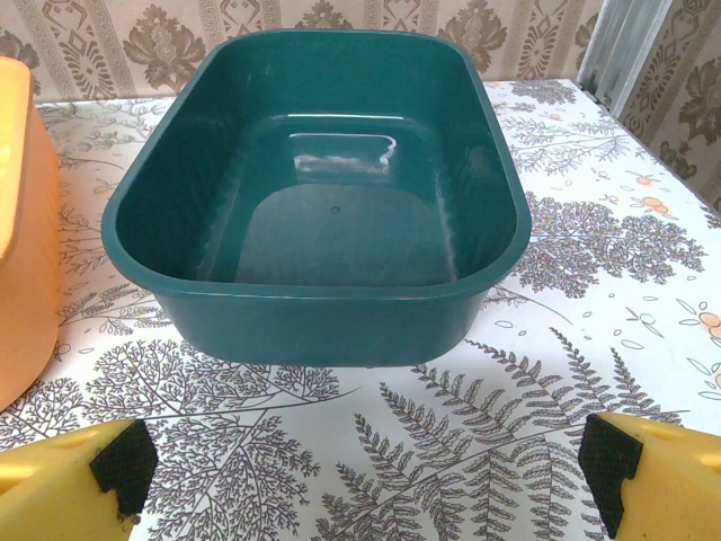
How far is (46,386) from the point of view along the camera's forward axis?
0.615 ft

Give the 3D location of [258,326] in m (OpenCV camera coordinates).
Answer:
(-0.037, 0.020, 0.156)

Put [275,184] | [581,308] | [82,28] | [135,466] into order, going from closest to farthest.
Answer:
[135,466], [581,308], [275,184], [82,28]

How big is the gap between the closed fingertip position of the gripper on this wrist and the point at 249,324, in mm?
76

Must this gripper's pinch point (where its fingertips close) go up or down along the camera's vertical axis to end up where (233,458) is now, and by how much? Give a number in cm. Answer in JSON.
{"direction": "down", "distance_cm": 3.7}

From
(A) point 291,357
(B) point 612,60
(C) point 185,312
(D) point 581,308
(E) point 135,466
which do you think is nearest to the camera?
(E) point 135,466

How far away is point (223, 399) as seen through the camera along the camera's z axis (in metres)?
0.185

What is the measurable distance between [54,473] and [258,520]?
0.105 meters

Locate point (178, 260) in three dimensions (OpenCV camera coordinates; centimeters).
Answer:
(-9.2, -0.5, 21.8)

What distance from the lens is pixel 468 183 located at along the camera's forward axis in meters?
0.232

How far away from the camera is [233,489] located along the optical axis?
0.160 metres

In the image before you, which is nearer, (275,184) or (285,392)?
(285,392)

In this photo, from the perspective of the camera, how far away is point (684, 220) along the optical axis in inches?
10.69

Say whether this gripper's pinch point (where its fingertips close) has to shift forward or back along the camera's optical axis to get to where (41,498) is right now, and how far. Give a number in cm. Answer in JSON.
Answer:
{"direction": "back", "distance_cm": 3.2}

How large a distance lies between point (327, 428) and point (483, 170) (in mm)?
137

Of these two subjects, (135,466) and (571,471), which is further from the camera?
(571,471)

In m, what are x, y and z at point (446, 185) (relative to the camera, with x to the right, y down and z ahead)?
(0.051, -0.052, 0.272)

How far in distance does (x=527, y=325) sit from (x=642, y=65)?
1.162ft

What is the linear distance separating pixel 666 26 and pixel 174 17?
1.414 feet

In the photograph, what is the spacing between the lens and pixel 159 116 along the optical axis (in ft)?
1.149

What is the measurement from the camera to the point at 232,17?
1.232ft

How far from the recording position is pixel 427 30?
405 mm

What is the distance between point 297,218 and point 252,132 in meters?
0.099

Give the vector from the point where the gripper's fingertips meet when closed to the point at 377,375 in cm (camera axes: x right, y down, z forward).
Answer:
(0.5, 1.1, 10.1)

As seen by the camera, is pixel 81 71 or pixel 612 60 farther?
pixel 612 60

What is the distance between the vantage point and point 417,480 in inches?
6.44

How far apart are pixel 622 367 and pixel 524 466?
7.1 cm
